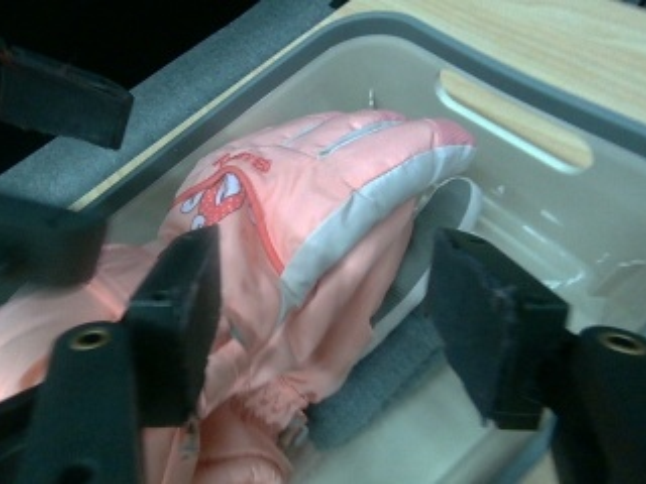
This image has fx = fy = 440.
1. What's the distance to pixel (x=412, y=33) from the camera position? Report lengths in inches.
8.9 inches
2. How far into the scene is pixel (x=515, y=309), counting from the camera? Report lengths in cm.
7.3 centimeters
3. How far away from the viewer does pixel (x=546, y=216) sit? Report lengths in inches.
9.2 inches
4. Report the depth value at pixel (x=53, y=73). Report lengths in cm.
14.0 centimeters
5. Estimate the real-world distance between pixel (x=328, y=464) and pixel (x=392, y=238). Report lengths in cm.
11.7 centimeters
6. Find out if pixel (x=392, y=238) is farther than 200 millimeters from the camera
Nope
